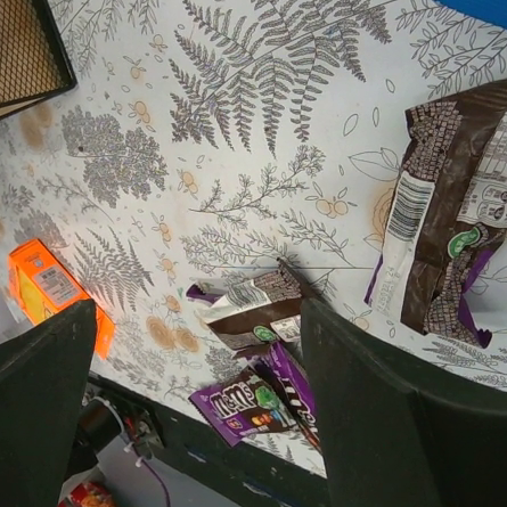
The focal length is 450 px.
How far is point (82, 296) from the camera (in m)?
0.525
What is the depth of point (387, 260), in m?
0.215
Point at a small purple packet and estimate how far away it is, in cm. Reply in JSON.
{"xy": [242, 406], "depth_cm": 36.9}
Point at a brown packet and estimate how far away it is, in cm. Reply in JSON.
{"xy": [482, 144], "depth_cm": 16.4}
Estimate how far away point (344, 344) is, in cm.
10.2
